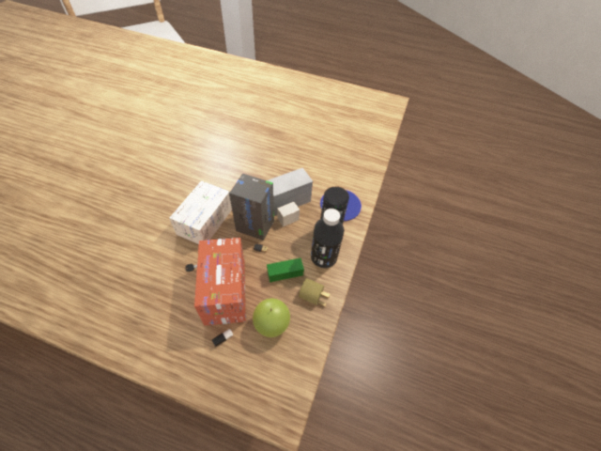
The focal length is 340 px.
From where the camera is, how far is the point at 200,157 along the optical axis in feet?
3.098

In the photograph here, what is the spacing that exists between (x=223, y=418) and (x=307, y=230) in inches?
16.47

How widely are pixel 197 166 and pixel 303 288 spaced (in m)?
0.465

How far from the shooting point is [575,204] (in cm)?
174.5

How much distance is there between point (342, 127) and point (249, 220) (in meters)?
0.482

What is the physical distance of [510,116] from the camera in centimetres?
216.6

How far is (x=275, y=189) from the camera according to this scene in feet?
2.583

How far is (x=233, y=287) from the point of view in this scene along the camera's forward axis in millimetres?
618

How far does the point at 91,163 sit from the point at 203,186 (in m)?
0.357

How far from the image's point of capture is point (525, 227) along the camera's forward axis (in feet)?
5.384

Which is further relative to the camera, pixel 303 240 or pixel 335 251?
pixel 303 240

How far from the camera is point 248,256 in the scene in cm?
76.4

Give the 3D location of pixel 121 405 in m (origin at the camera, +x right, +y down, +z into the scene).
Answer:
(-0.588, 0.591, 1.127)

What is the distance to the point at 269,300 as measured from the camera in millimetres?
644

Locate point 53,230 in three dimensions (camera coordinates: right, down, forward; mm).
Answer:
(-565, 12, 782)

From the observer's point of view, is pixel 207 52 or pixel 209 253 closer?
pixel 209 253

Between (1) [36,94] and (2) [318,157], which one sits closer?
(2) [318,157]
